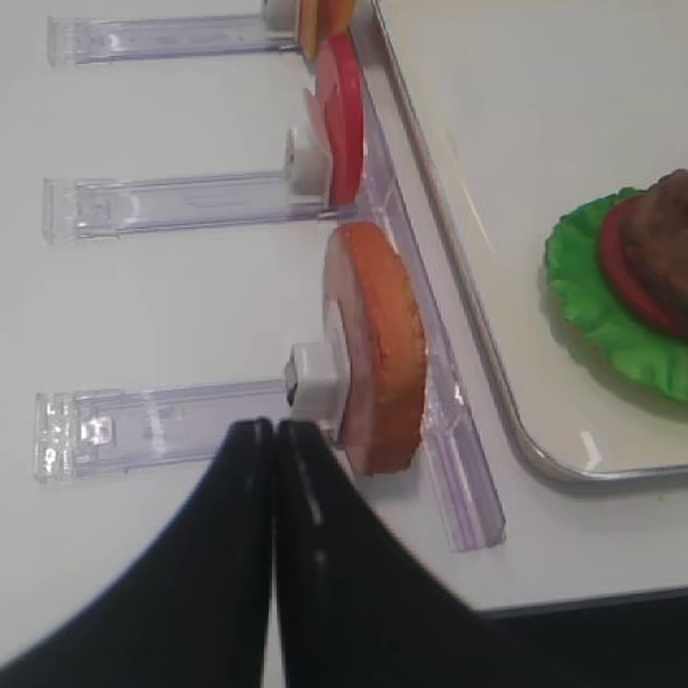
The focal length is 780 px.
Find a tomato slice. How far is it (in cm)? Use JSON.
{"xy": [338, 80], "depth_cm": 36.7}
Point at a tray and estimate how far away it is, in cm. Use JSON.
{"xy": [568, 74], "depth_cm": 48.7}
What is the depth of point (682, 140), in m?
0.455
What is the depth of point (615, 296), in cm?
36.3
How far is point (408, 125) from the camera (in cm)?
45.7
